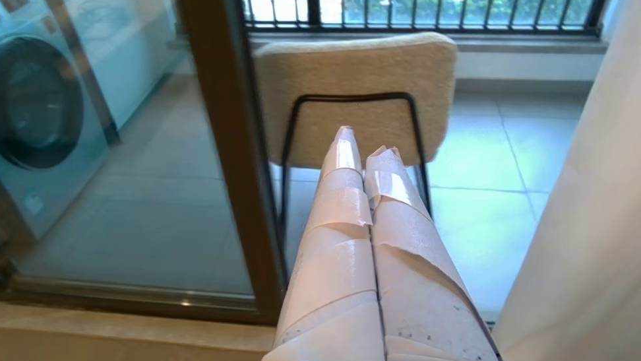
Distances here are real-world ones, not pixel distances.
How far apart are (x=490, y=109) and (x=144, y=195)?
1.881 m

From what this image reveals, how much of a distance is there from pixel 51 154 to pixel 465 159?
1.663 meters

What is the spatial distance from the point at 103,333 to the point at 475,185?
1570 millimetres

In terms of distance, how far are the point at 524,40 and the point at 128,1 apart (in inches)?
84.16

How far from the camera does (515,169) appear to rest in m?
1.942

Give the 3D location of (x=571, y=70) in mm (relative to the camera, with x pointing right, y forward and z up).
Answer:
(1366, 2305, 596)

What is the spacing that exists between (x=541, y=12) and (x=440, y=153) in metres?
0.994

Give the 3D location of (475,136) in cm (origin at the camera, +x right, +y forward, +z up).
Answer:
(77.7, 213.4, 21.2)

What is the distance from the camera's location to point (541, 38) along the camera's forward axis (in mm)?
2274

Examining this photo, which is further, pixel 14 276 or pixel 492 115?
pixel 492 115

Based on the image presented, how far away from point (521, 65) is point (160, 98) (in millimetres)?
2108

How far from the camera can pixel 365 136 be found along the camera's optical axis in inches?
50.44

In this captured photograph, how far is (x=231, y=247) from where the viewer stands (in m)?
1.184

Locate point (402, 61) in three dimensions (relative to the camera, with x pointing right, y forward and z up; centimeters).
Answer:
(21.4, 111.6, 30.6)

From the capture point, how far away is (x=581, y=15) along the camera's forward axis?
2215 millimetres

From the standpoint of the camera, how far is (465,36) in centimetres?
236.5

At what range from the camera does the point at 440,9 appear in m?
2.378

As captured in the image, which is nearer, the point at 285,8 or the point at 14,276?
the point at 14,276

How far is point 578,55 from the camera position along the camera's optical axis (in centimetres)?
224.8

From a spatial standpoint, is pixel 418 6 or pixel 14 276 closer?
pixel 14 276

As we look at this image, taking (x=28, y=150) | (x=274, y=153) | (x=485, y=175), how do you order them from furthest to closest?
(x=485, y=175)
(x=274, y=153)
(x=28, y=150)

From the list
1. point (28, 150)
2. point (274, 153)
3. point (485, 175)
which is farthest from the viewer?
point (485, 175)

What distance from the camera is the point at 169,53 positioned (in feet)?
2.622
